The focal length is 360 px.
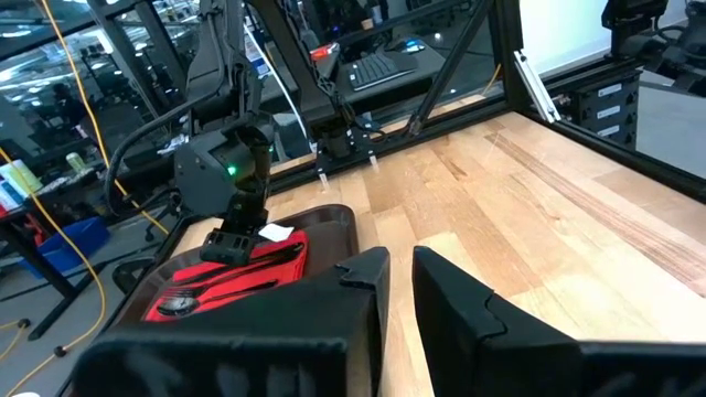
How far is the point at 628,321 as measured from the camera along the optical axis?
0.919 ft

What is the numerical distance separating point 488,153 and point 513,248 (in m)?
0.24

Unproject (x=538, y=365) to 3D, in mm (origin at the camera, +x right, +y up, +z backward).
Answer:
(22, -19, -42)

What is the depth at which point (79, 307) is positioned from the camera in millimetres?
2389

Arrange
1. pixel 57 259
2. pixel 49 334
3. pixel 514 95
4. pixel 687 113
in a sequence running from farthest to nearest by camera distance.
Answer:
pixel 57 259, pixel 49 334, pixel 687 113, pixel 514 95

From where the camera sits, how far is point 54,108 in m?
3.17

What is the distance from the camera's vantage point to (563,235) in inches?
15.07

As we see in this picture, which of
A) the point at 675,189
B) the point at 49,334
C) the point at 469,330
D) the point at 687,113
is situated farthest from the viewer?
the point at 49,334

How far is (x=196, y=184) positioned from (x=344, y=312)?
339 mm

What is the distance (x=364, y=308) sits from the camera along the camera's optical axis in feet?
0.22

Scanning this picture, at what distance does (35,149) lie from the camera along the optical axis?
322.8 cm

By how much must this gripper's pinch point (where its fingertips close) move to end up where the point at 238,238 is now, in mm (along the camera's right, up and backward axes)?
(-145, -23, -301)

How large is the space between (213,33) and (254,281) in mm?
308

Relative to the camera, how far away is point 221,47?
39.5cm

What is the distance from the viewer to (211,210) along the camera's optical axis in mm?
369

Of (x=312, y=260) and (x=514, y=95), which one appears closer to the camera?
(x=312, y=260)

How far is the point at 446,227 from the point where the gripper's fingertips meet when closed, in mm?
366

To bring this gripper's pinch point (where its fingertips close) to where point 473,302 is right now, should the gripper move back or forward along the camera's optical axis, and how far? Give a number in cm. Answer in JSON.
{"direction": "back", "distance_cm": 4.0}

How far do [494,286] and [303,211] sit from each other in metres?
0.33

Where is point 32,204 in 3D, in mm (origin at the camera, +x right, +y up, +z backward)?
(-1694, -13, -1846)

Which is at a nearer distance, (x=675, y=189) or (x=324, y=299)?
(x=324, y=299)

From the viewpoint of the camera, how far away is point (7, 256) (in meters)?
3.27

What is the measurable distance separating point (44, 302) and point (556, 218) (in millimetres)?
3447

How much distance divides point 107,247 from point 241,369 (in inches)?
150.43

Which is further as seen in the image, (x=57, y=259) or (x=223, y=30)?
(x=57, y=259)

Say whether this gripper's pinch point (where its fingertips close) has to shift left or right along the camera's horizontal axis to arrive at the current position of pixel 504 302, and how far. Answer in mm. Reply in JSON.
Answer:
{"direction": "right", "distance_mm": 19}

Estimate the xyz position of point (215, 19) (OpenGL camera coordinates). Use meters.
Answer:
(-0.162, 0.211, -0.407)
